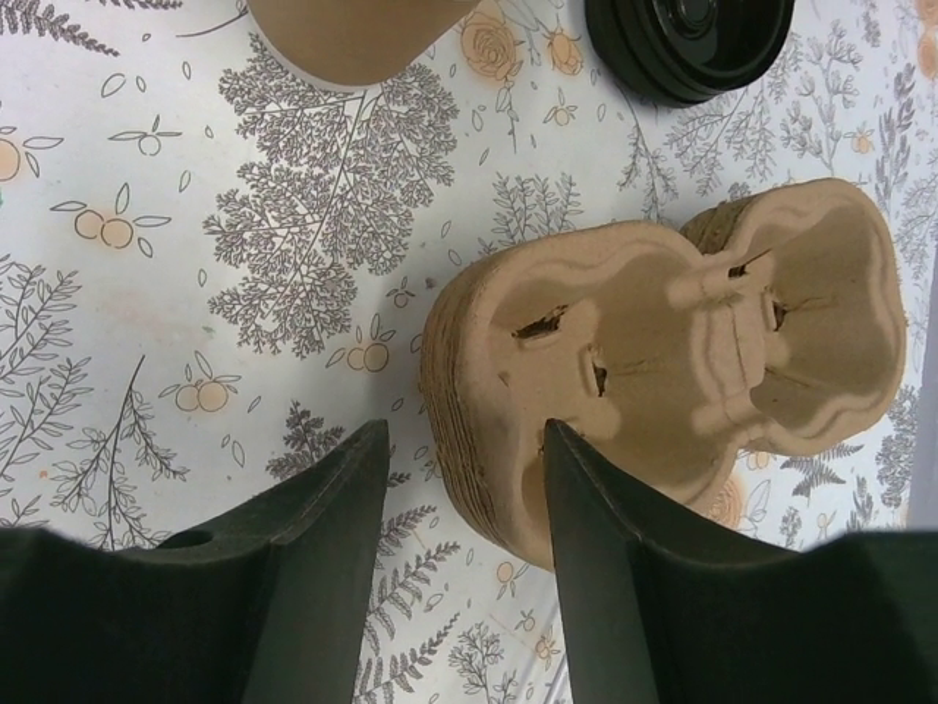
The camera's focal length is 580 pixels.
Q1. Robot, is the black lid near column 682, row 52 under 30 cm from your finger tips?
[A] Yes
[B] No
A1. [A]

